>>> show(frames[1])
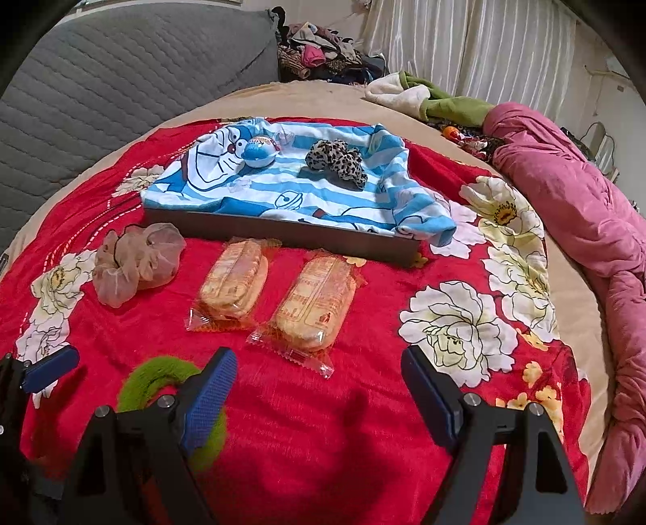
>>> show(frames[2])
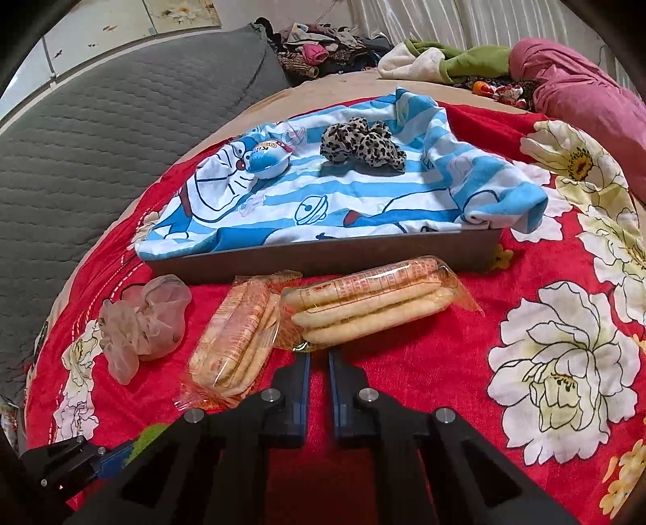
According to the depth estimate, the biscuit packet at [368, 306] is 10.8 centimeters from the camera.
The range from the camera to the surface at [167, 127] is 62.7 centimeters.
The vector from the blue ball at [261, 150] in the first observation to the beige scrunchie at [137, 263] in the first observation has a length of 23.3 centimeters.
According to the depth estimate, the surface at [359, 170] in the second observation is 23.9 centimeters from the camera.
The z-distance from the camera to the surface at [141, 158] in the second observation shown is 56.6 centimeters.
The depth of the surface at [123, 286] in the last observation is 23.6 centimeters.
